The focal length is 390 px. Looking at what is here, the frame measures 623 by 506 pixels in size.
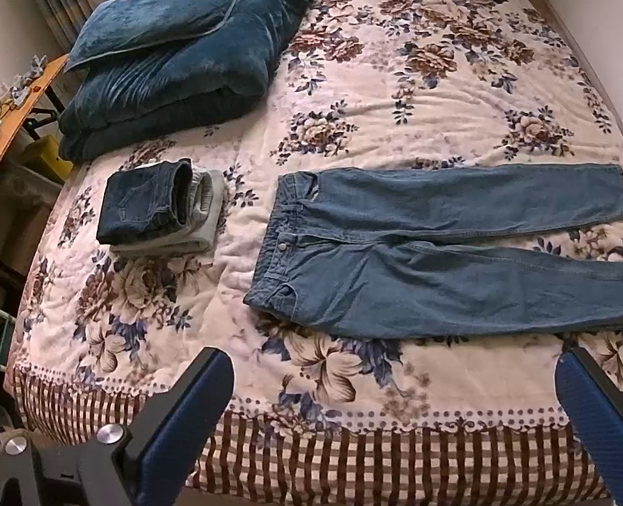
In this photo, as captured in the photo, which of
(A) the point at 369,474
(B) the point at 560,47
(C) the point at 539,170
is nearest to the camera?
(A) the point at 369,474

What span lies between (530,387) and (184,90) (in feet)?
3.736

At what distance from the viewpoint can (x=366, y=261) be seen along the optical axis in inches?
30.46

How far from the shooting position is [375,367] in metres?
0.676

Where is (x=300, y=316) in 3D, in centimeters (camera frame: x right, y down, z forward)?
(-2.1, 11.9, 73.4)

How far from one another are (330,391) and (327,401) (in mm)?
20

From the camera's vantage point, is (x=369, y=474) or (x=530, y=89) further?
(x=530, y=89)

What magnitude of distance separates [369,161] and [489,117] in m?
0.349

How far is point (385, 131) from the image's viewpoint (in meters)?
0.959

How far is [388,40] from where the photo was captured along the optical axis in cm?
114.1

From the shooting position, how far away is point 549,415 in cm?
54.7

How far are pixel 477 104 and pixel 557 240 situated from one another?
0.451 meters

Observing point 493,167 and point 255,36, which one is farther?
point 255,36

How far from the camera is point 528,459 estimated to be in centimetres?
51.8

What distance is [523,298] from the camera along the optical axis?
657mm

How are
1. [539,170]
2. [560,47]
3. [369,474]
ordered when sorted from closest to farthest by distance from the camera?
1. [369,474]
2. [539,170]
3. [560,47]

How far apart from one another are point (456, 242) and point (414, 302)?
0.158 metres

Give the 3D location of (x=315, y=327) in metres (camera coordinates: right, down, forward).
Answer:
(0.005, 0.139, 0.731)

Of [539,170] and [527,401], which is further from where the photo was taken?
[539,170]

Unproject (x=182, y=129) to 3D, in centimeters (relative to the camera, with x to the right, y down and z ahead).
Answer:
(-41.5, -37.4, 114.5)

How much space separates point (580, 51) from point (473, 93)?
53.4 centimetres

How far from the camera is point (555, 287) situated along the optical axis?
652 mm

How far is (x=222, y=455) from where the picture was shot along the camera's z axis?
25.59 inches
